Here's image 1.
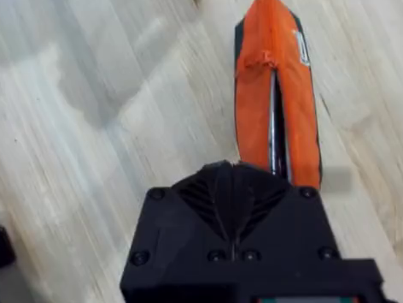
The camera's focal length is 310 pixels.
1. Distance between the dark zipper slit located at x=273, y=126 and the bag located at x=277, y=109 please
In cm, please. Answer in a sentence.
The real-world distance between the dark zipper slit located at x=273, y=126 and the bag located at x=277, y=109 is approximately 1.6cm.
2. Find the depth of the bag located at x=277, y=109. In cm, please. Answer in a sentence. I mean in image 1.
The bag located at x=277, y=109 appears at a camera distance of 27.0cm.
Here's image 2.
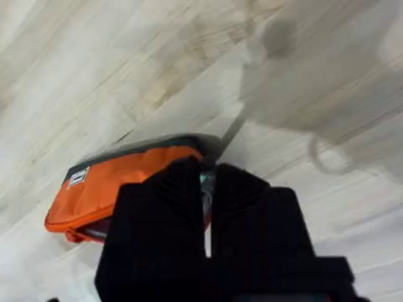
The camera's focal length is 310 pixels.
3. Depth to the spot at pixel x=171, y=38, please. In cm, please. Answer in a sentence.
In camera coordinates, the spot at pixel x=171, y=38 has a depth of 31.5cm.
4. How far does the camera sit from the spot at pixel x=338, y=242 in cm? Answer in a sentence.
The camera sees the spot at pixel x=338, y=242 at a depth of 33.9cm.
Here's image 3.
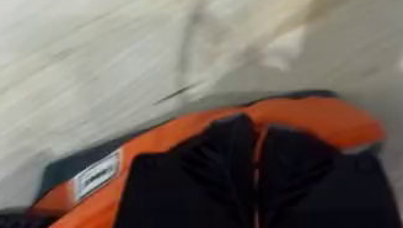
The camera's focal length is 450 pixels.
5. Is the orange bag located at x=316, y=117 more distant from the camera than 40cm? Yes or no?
No
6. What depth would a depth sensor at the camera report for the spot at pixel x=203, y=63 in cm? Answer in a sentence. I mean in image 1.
The distance from the camera to the spot at pixel x=203, y=63 is 37.3cm.
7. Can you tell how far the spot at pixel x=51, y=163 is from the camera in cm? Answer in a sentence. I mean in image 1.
As far as I can tell, the spot at pixel x=51, y=163 is 39.0cm from the camera.
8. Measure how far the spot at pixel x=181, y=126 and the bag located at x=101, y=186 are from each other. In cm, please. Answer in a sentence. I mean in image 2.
The direct distance between the spot at pixel x=181, y=126 and the bag located at x=101, y=186 works out to 11.0cm.
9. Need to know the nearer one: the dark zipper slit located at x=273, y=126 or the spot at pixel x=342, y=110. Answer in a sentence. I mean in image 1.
Of the dark zipper slit located at x=273, y=126 and the spot at pixel x=342, y=110, nearest the camera position is the dark zipper slit located at x=273, y=126.
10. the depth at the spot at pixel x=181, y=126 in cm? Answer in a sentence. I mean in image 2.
As far as I can tell, the spot at pixel x=181, y=126 is 35.2cm from the camera.
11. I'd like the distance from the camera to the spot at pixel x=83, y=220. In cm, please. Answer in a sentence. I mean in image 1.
In camera coordinates, the spot at pixel x=83, y=220 has a depth of 38.5cm.
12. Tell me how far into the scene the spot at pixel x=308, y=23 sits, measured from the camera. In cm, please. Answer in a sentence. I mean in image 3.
As far as I can tell, the spot at pixel x=308, y=23 is 27.2cm from the camera.
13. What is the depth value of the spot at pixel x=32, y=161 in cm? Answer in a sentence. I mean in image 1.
The depth of the spot at pixel x=32, y=161 is 39.2cm.
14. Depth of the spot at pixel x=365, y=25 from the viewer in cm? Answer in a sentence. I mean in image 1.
The camera is separated from the spot at pixel x=365, y=25 by 35.4cm.
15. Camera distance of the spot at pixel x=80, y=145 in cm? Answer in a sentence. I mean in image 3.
From where the picture was taken, the spot at pixel x=80, y=145 is about 32.8cm away.
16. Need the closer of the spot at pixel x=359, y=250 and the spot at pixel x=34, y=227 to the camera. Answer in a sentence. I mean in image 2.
Looking at the spot at pixel x=359, y=250 and the spot at pixel x=34, y=227, the camera sits closer to the spot at pixel x=359, y=250.
